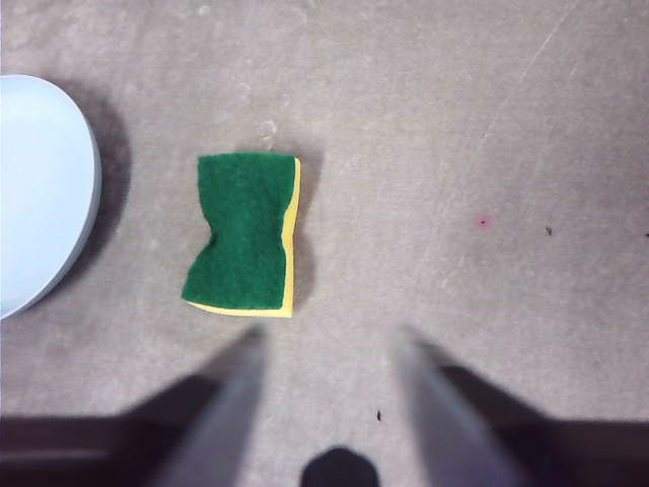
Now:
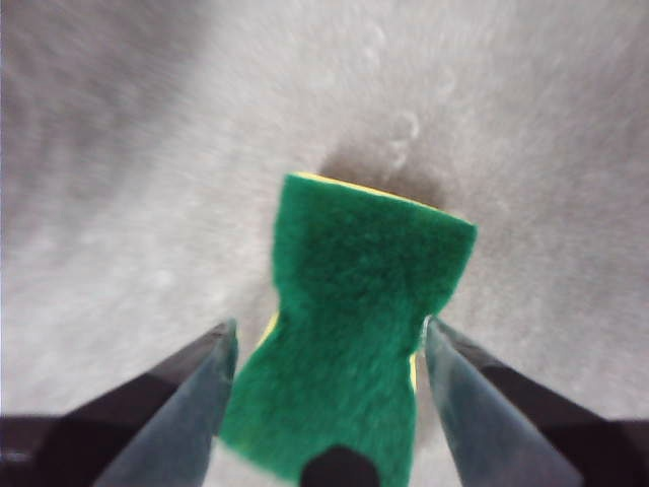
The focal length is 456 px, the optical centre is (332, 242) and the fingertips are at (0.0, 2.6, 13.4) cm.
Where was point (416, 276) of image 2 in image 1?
[269, 188]
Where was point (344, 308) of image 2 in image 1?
[236, 212]
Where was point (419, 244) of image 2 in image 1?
[266, 171]
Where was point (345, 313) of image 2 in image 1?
[238, 214]
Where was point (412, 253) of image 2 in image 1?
[264, 177]
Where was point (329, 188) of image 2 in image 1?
[221, 157]
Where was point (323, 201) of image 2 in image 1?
[219, 163]
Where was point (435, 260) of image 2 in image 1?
[277, 177]
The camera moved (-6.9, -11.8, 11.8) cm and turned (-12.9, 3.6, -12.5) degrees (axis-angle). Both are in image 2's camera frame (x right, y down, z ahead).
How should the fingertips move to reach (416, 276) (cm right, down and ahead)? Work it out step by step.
Match in image 1: (269, 188)
Lens distortion: small
With the camera's turn undone = (269, 188) rotated by (12.9, -3.6, 12.5) degrees = (261, 62)
Disparity in y = 62 − 276 = -214 px
Pixels from centre = 62 − 242 = -180 px
Depth = (focal length × move down − pixels from centre × move ahead) ÷ disparity = (456 × (-11.8) − (-180) × 11.8) ÷ (-214) = (-5380.8 − (-2124)) ÷ (-214) = -3256.8 ÷ (-214) = 15.2 cm
Right of the camera = (x − centre x) × depth ÷ focal length = (416 − 332) × 15.2 ÷ 456 = 2.8 cm
Down from the camera = (y − centre y) × depth ÷ focal length = (276 − 242) × 15.2 ÷ 456 = 1.1 cm
Offset = (right, down, depth) − fingertips = (2.8, 1.1, 15.2) − (0.0, 2.6, 13.4) = (2.8, -1.5, 1.8) cm
Is that point where the fingertips would close? no
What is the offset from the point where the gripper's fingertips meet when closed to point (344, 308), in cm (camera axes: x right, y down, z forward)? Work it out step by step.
Match in image 1: (236, 212)
Lens distortion: small
With the camera's turn undone = (236, 212) rotated by (12.9, -3.6, 12.5) degrees = (221, 80)
Disparity in y = 80 − 308 = -228 px
Pixels from centre = 80 − 242 = -162 px
Depth = (focal length × move down − pixels from centre × move ahead) ÷ disparity = (456 × (-11.8) − (-162) × 11.8) ÷ (-228) = (-5380.8 − (-1911.6)) ÷ (-228) = -3469.2 ÷ (-228) = 15.2 cm
Right of the camera = (x − centre x) × depth ÷ focal length = (344 − 332) × 15.2 ÷ 456 = 0.4 cm
Down from the camera = (y − centre y) × depth ÷ focal length = (308 − 242) × 15.2 ÷ 456 = 2.2 cm
Offset = (right, down, depth) − fingertips = (0.4, 2.2, 15.2) − (0.0, 2.6, 13.4) = (0.4, -0.4, 1.8) cm
Is that point where the fingertips would close? no
